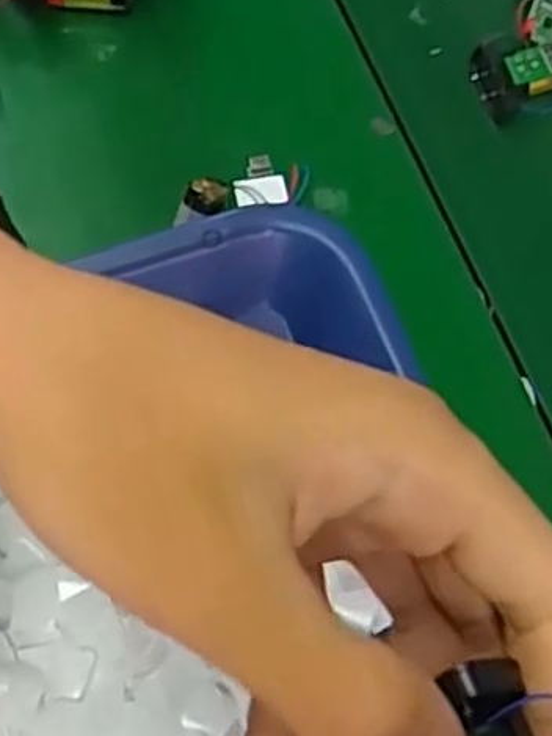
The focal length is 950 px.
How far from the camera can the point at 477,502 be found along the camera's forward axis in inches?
6.50

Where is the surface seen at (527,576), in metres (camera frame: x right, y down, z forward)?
(0.044, 0.036, 0.173)

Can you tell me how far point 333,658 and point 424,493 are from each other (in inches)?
1.22

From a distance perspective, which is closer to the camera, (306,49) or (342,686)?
(342,686)

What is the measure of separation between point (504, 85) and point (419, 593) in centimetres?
28.5

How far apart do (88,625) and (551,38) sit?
311 mm

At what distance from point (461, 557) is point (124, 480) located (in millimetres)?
62

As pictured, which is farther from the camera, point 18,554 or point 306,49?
point 306,49

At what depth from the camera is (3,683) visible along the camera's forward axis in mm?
308

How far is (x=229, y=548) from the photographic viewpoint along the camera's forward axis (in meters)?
0.15

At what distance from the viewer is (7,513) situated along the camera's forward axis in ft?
1.08

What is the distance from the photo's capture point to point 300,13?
0.48m

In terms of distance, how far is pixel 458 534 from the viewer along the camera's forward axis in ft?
0.56

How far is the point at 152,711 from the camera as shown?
12.28 inches

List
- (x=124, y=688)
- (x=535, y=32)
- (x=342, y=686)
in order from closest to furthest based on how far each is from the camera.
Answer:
(x=342, y=686), (x=124, y=688), (x=535, y=32)

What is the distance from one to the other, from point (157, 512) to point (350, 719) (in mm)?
43

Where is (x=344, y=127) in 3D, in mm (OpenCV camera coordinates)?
(38, -136, 536)

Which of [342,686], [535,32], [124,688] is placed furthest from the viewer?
[535,32]

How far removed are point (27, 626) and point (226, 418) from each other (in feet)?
0.62

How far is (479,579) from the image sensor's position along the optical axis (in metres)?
0.17

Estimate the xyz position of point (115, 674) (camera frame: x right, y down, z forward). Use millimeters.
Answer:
(-53, 99, 314)

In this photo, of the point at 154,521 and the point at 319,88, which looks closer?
the point at 154,521

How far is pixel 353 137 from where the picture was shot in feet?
1.77
